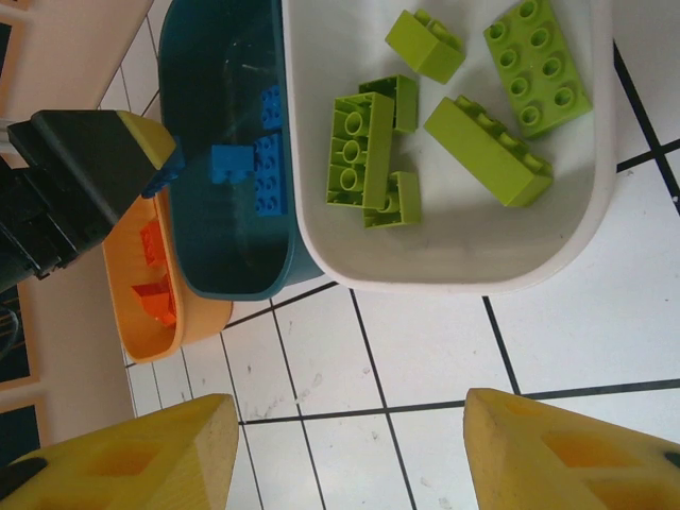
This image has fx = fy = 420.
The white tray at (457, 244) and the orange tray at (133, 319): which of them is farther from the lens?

orange tray

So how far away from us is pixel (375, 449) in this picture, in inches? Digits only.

12.2

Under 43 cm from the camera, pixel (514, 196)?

yes

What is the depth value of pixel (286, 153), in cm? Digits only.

26.2

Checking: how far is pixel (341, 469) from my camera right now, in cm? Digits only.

33.8

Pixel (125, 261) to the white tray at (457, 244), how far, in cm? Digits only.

40.2

